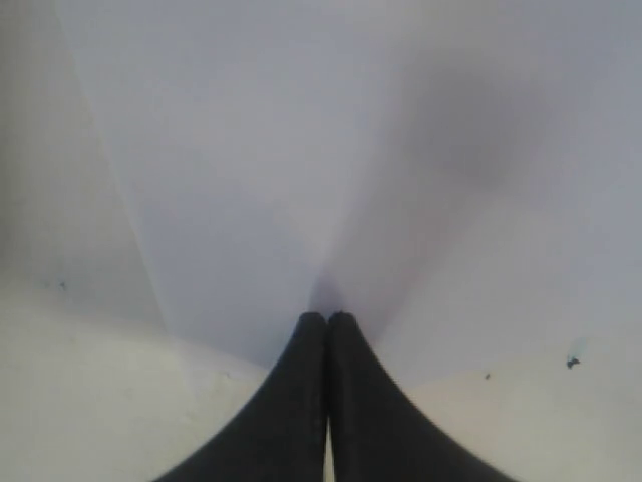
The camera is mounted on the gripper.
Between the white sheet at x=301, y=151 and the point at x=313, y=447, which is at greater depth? the white sheet at x=301, y=151
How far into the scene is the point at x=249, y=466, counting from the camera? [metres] 0.061 metres
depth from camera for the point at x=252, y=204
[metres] 0.118 metres
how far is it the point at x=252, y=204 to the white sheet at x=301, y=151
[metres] 0.017 metres
